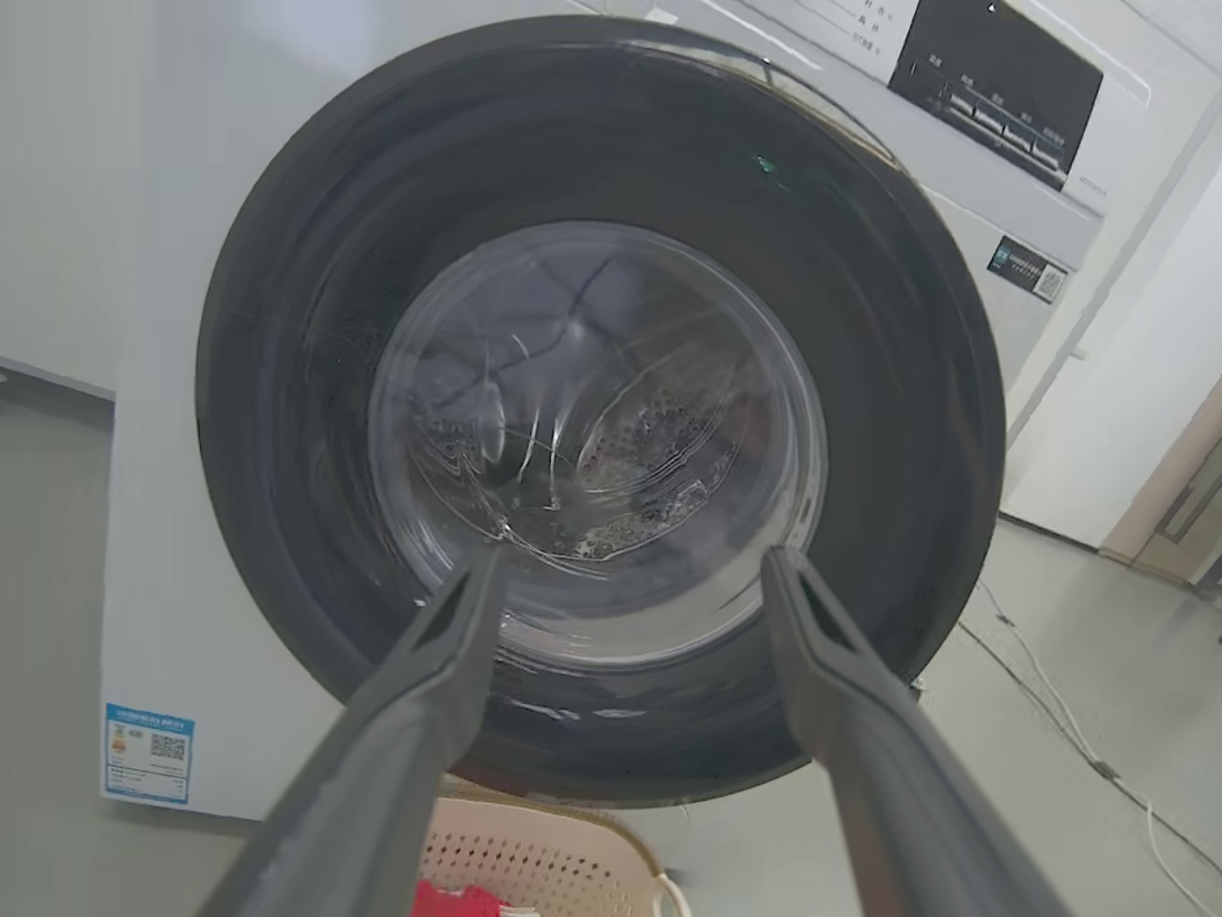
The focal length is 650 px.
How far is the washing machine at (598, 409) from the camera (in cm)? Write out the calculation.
Actual size: about 53.0 cm
Opposite edges: (116, 409), (1004, 409)
Size in the image = 1004 - 116 = 888 px
Depth = focal length * actual size / size in the image = 650 * 53.0 / 888 = 38.8 cm
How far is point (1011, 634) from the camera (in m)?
1.83
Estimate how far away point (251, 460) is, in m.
0.40
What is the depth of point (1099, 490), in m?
3.32
